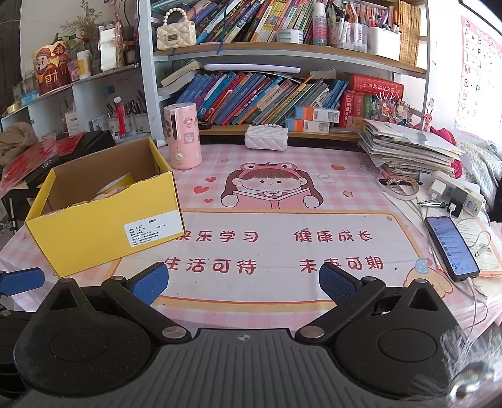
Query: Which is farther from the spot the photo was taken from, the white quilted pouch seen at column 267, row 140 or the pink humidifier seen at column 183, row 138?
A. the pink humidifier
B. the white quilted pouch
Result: B.
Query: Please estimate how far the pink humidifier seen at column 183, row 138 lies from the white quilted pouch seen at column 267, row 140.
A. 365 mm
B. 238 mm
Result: B.
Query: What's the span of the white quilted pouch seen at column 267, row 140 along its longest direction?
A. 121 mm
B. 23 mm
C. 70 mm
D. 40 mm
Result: A.
